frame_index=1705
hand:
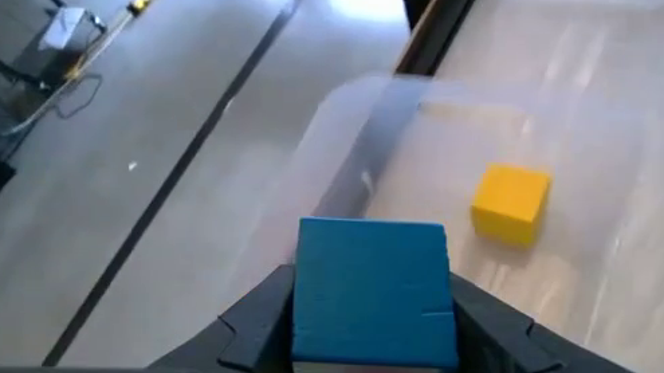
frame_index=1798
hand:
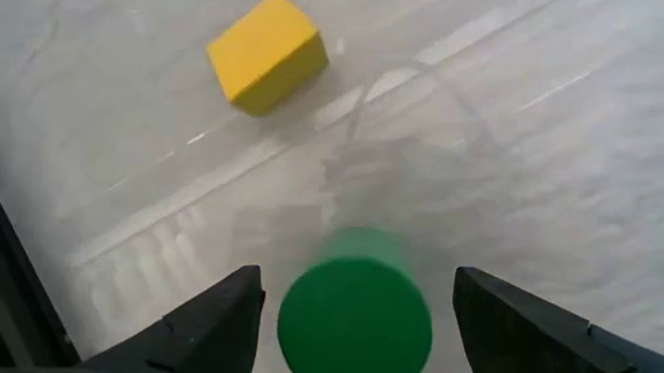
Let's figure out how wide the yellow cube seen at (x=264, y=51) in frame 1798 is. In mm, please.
Around 31 mm across.
